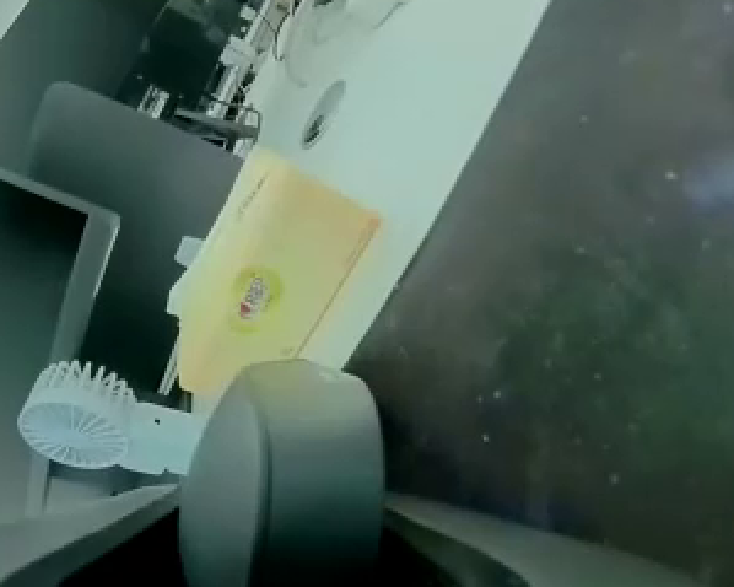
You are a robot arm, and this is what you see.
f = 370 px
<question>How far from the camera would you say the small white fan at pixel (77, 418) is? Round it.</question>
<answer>0.16 m.</answer>
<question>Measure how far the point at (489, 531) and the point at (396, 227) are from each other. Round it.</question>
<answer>0.12 m.</answer>
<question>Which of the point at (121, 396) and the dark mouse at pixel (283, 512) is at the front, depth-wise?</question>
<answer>The dark mouse at pixel (283, 512).</answer>
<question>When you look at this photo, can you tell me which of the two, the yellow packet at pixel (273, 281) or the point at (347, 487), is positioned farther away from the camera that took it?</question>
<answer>The yellow packet at pixel (273, 281).</answer>
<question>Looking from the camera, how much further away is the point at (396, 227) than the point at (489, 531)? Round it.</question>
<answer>0.09 m.</answer>
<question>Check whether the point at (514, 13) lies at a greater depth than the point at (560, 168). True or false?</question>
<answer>True.</answer>
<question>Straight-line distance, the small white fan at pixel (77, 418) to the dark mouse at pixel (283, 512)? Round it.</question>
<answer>0.18 m.</answer>
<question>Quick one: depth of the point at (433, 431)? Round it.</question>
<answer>0.11 m.</answer>
